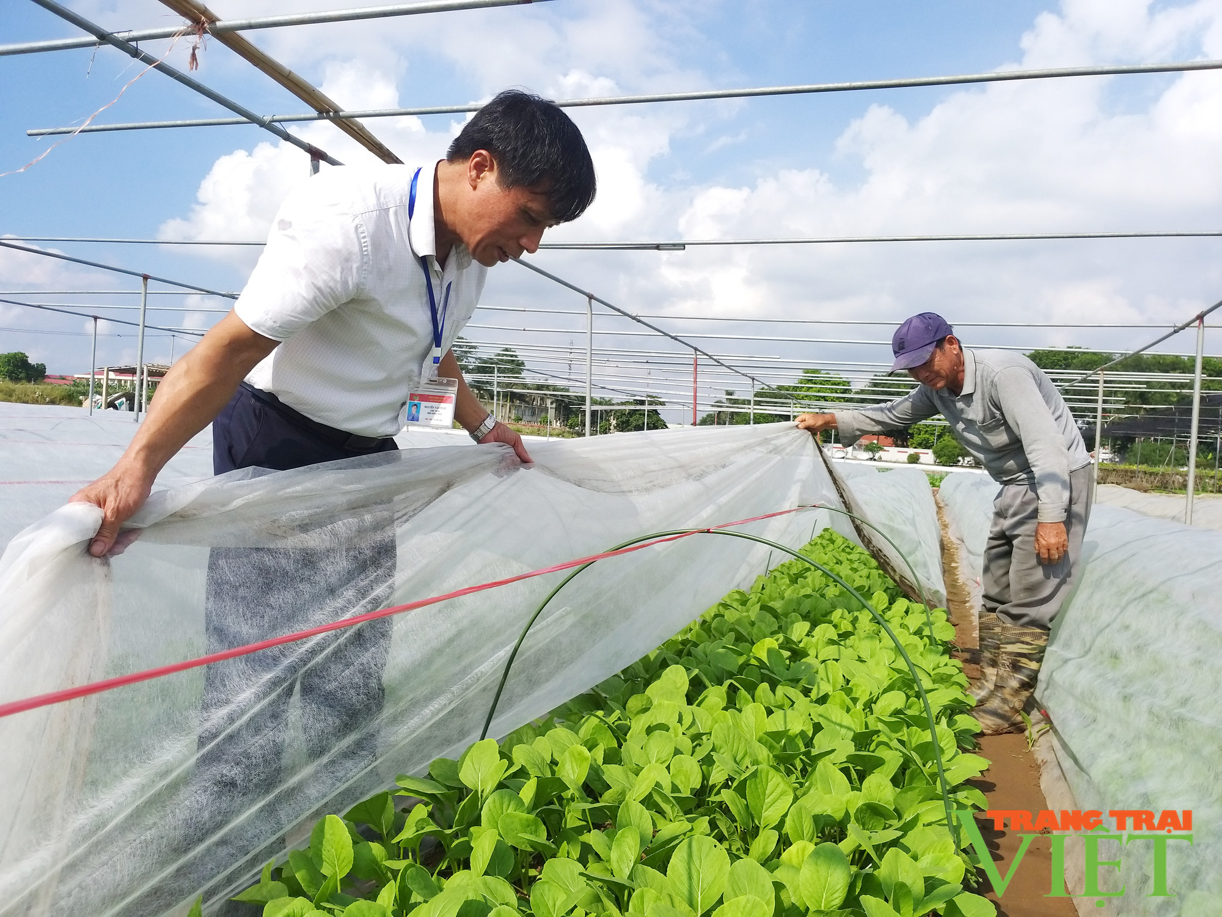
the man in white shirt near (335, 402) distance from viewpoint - 198.4 cm
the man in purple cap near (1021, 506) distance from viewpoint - 345.4 cm
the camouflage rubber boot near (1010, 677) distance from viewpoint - 346.6 cm
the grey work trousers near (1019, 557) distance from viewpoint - 344.3 cm
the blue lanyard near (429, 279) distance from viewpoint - 199.5 cm
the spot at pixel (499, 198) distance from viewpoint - 194.0 cm
